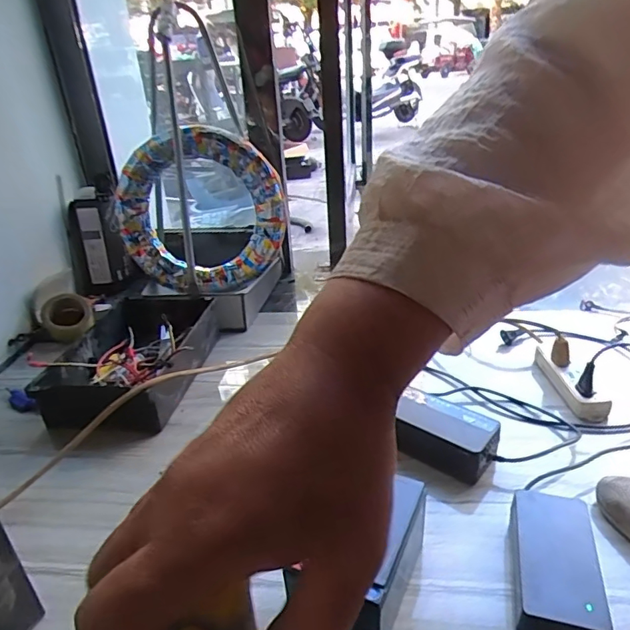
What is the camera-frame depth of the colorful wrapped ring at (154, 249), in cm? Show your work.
Opposite edges: (114, 205), (285, 205)
True span across the view ≈ 37.1 cm
Span in the image = 285 - 114 = 171 px
Focal length ≈ 500 px
Distance from the camera = focal length · true span / span in the image = 500 · 37.1 / 171 = 108.5 cm
